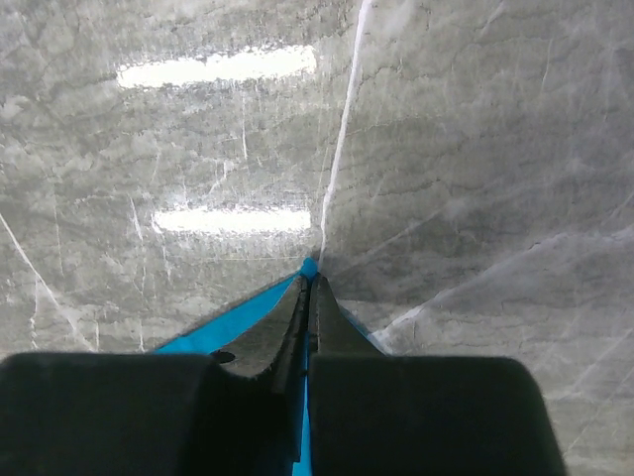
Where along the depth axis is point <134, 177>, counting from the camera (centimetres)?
14.3
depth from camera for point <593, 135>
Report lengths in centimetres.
11.0
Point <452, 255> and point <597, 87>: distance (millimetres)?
63
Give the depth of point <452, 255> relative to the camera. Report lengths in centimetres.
13.4
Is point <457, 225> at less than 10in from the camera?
Yep.
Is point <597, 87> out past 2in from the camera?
Yep.
